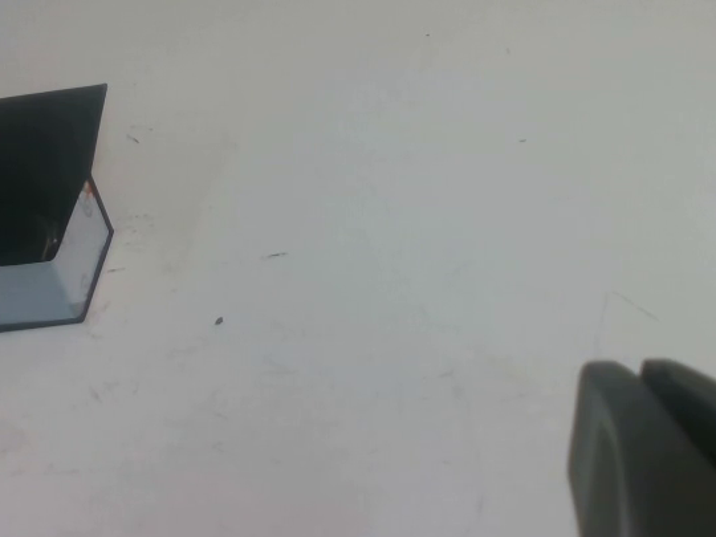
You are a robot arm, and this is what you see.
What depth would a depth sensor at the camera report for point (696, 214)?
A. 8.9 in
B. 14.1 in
B.
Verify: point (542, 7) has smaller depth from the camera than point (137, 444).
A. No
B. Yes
A.
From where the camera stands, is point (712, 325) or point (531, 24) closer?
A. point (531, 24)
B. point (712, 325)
B.
